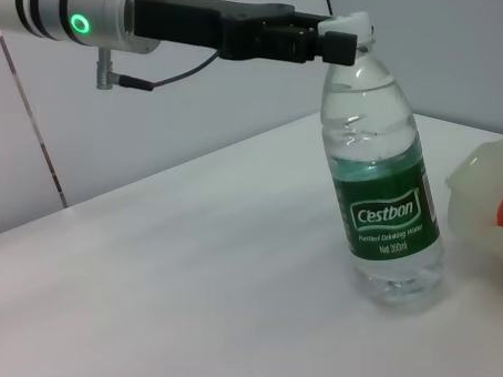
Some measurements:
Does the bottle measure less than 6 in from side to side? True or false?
true
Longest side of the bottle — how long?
Maybe 7.5 in.
